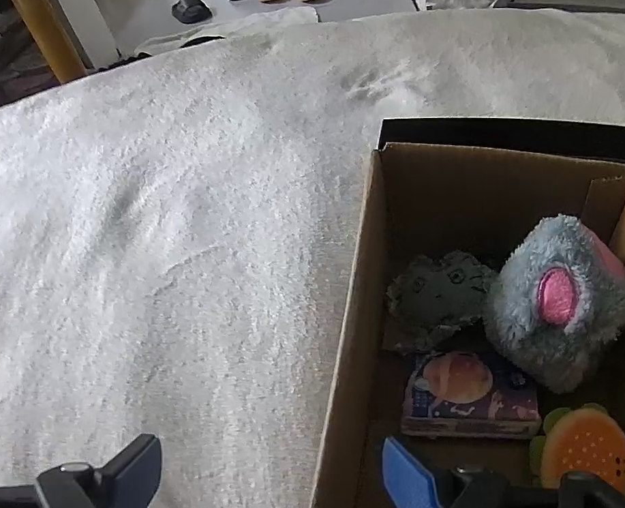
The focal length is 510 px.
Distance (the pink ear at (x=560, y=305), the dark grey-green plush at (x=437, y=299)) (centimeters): 8.1
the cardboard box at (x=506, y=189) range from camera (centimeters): 25.0
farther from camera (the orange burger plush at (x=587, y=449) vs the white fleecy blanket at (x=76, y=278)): white fleecy blanket
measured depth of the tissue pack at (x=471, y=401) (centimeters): 21.9
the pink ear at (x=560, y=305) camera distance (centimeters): 18.5
